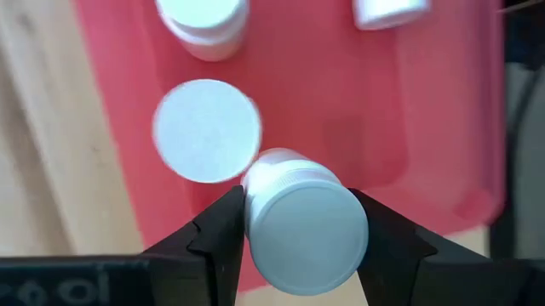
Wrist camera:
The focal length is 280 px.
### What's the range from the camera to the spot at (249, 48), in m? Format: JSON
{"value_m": 0.184}

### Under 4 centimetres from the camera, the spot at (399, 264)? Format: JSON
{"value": false}

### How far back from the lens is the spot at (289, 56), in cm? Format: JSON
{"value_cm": 18.9}

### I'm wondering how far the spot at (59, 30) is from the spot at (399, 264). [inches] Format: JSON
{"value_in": 8.4}

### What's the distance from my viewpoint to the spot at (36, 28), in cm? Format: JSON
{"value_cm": 16.1}

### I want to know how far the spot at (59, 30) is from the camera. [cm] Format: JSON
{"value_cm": 16.3}

